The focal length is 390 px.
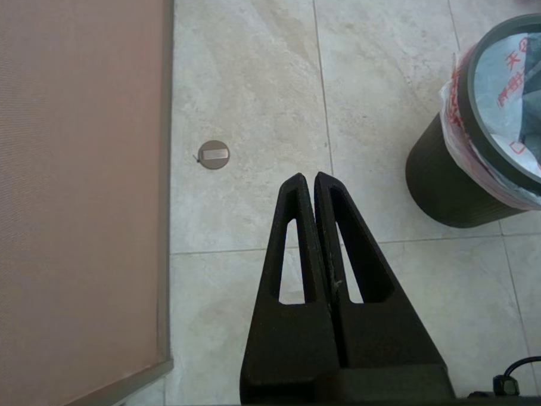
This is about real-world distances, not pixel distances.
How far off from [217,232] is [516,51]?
0.525 meters

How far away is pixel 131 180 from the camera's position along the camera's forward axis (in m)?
0.533

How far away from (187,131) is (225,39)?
0.766ft

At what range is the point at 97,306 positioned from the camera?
0.406 metres

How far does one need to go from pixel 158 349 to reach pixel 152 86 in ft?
1.415

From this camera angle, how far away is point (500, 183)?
45.4cm

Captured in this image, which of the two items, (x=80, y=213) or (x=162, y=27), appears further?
(x=162, y=27)

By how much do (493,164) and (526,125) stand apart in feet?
0.717

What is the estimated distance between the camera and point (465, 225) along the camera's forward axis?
693 millimetres

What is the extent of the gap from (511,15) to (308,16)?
0.479m

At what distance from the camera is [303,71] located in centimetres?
80.6

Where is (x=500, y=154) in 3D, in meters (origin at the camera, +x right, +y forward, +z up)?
(0.265, 0.437, 0.056)

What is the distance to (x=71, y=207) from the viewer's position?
364 millimetres

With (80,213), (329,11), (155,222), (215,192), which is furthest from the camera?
(329,11)

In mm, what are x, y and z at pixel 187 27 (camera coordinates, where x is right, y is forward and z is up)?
(-177, 824, 374)

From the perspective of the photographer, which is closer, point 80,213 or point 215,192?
point 80,213

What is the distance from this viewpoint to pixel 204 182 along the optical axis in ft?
2.345

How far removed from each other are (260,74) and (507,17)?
0.601 meters

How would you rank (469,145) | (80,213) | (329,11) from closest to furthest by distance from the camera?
(80,213) → (469,145) → (329,11)

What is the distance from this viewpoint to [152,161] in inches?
25.01

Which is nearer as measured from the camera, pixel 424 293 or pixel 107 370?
pixel 107 370

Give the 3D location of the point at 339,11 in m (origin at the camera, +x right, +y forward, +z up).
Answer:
(0.154, 0.863, 0.431)

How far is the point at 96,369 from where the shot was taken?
396 millimetres
